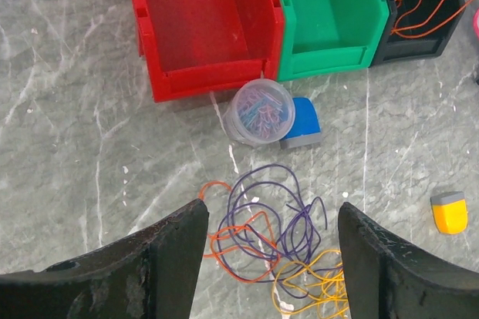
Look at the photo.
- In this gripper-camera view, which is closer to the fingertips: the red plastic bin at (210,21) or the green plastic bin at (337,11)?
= red plastic bin
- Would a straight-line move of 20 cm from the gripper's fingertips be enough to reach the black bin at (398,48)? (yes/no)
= no
